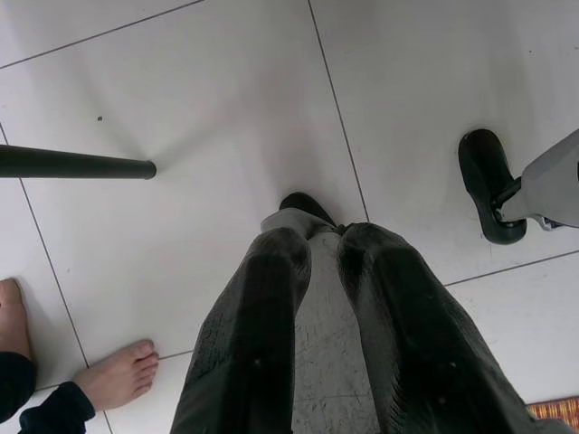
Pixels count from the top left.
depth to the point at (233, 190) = 0.623 metres.
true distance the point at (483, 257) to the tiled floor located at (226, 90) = 0.514 metres.
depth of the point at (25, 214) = 0.662 metres.
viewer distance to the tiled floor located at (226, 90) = 0.598 metres.
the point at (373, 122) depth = 0.600 metres.
